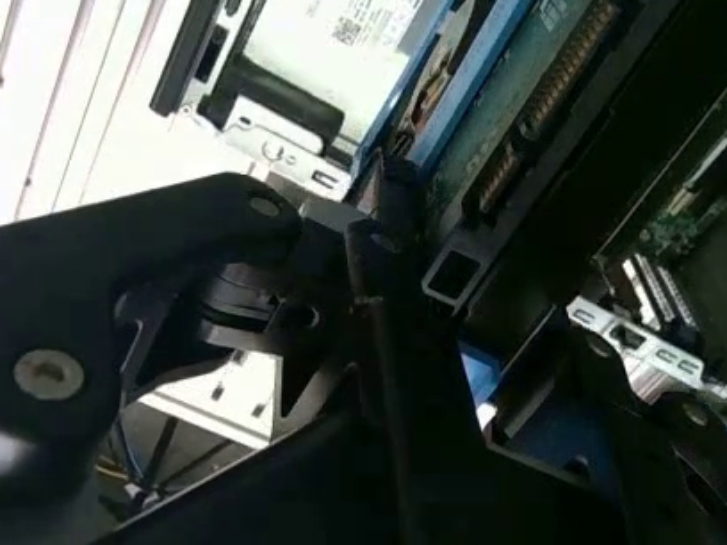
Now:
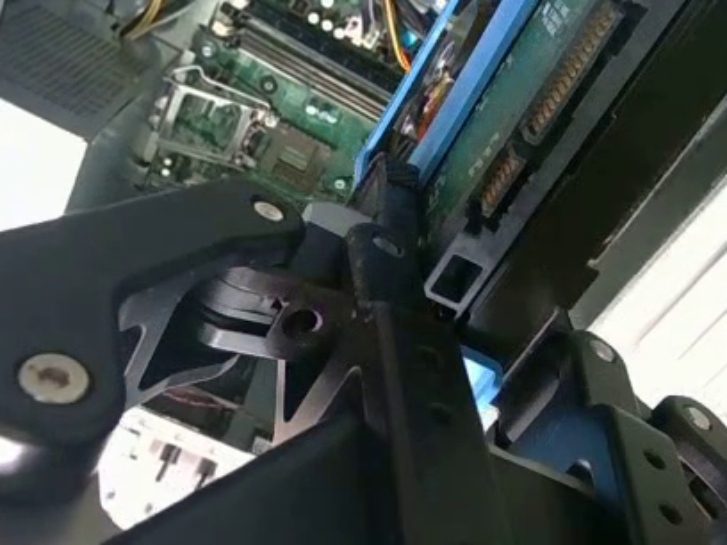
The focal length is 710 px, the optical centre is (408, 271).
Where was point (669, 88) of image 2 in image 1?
moved
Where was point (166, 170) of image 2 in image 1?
hidden
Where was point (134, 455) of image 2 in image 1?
hidden
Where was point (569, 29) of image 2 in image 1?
moved
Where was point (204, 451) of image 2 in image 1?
hidden
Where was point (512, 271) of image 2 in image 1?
moved
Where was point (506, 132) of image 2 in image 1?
moved
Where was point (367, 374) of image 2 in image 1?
on the gripper
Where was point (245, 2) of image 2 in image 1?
out of view
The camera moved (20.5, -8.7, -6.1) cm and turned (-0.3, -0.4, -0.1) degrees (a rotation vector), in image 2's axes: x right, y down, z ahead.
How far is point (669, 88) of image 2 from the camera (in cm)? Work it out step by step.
Same point in image 1: it moved, so can't triangulate
Depth ≈ 10.8 cm
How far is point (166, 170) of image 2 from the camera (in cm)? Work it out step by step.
Same point in image 1: hidden, so can't triangulate
Depth ≈ 48.9 cm
